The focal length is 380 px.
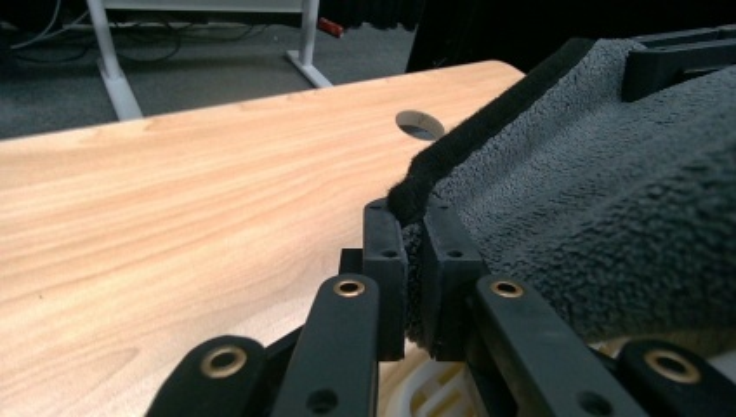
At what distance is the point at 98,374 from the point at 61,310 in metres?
0.039

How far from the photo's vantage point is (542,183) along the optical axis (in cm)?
12.7

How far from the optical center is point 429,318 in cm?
8.4

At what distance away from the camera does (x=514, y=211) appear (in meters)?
0.118

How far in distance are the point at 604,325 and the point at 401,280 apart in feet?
0.157

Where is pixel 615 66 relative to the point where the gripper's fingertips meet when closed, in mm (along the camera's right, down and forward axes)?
(96, -68, 47)

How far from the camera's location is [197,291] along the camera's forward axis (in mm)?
199

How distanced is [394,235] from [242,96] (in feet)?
4.919

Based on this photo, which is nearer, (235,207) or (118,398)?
(118,398)

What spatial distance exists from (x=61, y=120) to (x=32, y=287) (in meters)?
1.259

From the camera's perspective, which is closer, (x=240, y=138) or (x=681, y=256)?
(x=681, y=256)

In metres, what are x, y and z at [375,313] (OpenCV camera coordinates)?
(0.001, 0.018, 0.063)

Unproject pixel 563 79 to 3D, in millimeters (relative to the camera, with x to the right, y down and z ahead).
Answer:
(75, -50, 144)

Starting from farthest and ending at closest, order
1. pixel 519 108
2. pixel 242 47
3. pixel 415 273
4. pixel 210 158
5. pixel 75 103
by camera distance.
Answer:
pixel 242 47 → pixel 75 103 → pixel 210 158 → pixel 519 108 → pixel 415 273

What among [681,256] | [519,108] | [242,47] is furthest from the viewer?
[242,47]

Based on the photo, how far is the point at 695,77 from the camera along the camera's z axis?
15.6cm

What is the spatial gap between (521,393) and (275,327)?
16.3 cm

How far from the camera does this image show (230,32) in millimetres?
1772

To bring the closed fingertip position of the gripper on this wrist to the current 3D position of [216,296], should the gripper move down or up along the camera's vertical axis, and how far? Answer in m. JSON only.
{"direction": "down", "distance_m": 0.039}

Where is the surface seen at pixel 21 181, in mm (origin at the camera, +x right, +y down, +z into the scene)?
(-204, -16, 220)

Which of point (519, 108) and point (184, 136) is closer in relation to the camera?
point (519, 108)

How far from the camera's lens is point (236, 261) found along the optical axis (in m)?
0.217

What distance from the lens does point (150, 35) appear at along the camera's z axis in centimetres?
158.6

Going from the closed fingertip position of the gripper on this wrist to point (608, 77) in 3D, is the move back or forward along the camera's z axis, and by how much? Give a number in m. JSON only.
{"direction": "forward", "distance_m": 0.046}

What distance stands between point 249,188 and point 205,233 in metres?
0.047

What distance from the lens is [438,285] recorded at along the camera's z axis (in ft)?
0.254

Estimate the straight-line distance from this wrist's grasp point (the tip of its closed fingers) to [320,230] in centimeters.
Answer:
14.0
